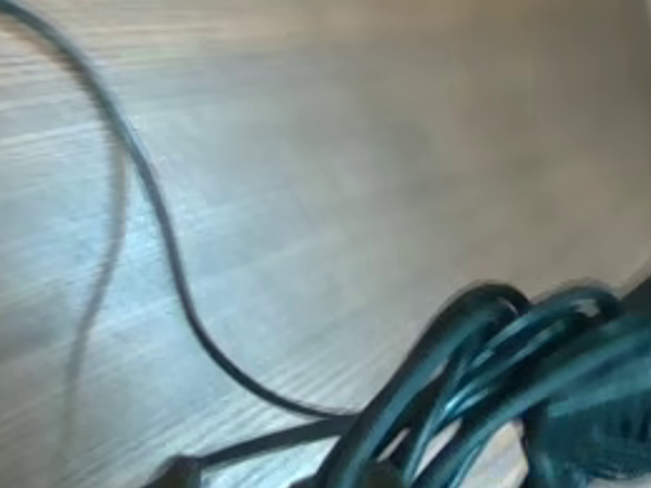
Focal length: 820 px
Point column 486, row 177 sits 48.9 cm from the camera.
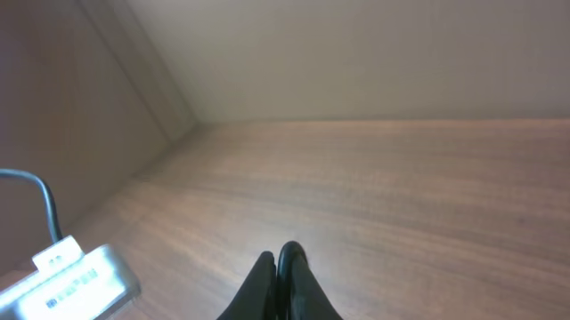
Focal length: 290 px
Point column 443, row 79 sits 44.2 cm from the camera.
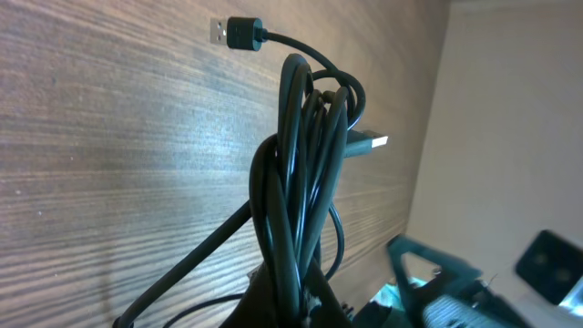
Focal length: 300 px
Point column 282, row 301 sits 6.9 cm from the camera.
